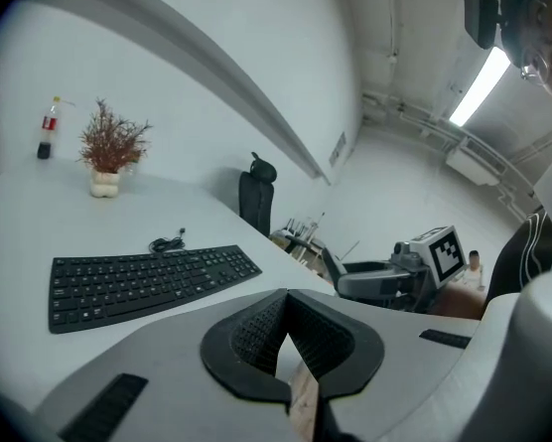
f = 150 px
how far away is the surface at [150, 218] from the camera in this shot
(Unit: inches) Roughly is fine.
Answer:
15in
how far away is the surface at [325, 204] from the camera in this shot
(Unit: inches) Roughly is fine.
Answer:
118in
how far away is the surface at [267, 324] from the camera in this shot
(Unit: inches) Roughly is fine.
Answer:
3in
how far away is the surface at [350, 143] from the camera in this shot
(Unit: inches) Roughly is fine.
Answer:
99in
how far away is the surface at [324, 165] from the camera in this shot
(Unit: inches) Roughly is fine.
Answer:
81in
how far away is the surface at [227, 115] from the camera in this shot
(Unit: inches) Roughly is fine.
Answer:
33in
